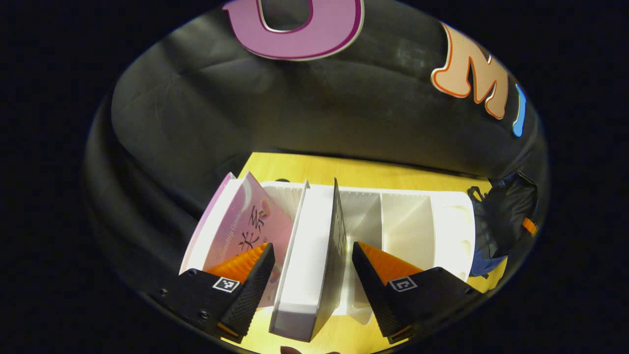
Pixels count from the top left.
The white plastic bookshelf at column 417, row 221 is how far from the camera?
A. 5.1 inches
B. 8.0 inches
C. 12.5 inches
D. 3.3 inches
B. 8.0 inches

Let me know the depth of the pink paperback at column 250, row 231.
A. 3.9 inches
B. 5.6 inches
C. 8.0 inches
B. 5.6 inches

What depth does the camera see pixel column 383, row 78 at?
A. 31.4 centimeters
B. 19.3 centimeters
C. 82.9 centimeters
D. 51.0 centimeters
B. 19.3 centimeters

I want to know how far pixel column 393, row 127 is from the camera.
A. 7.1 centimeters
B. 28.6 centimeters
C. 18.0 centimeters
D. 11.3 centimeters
B. 28.6 centimeters

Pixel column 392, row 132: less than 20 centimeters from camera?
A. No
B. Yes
A. No

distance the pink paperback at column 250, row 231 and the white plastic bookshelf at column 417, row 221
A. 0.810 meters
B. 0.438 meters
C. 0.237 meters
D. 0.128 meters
C. 0.237 meters

